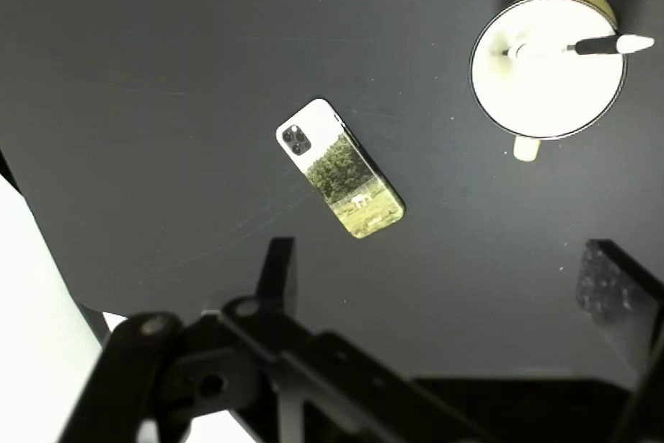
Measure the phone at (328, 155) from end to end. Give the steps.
Actual size: about 15.2 cm
Opposite edges: (296, 112), (382, 227)
Apparent size = sqrt((382 - 296)^2 + (227 - 112)^2) = 144 px
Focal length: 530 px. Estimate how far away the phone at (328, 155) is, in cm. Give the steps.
Distance from the camera = focal length * actual size / apparent size = 530 * 15.2 / 144 = 55.9 cm
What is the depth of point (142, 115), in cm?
64.9
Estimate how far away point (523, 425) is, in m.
0.085
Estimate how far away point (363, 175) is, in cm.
54.5
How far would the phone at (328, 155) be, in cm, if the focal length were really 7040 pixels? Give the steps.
Distance from the camera = focal length * actual size / apparent size = 7040 * 15.2 / 144 = 743.1 cm
